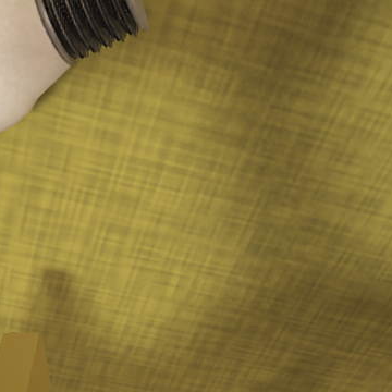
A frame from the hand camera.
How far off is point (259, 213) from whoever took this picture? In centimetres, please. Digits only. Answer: 11.3
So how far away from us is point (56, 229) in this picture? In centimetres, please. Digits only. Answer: 11.0
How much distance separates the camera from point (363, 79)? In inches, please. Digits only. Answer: 3.9
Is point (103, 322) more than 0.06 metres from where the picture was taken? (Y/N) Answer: Y
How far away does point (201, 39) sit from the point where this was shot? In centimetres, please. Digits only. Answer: 9.3
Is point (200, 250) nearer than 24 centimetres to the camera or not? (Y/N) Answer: Y
